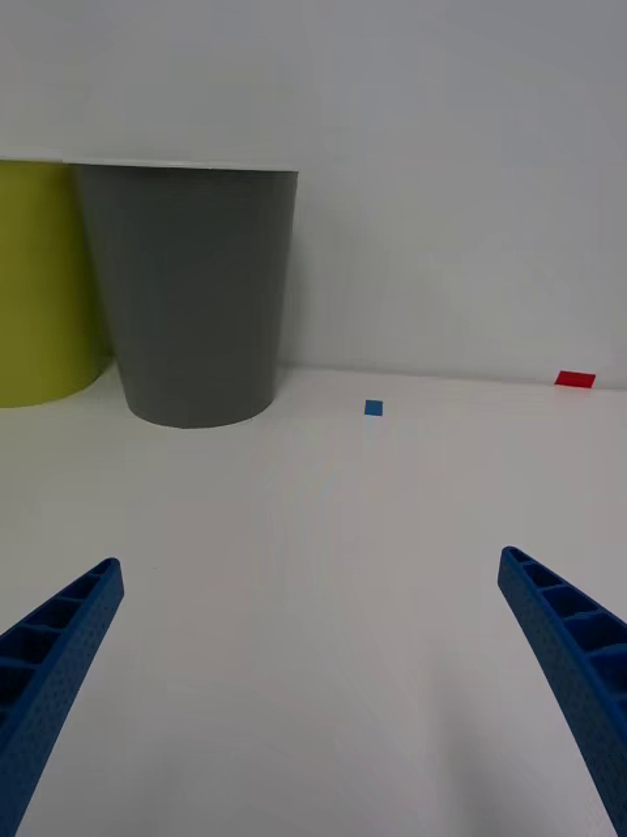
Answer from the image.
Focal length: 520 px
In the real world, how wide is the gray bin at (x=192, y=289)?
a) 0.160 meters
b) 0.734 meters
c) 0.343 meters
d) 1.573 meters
a
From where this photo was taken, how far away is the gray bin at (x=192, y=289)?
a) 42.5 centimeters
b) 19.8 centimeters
a
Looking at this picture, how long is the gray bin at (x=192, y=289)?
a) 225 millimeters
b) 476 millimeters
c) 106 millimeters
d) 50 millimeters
a
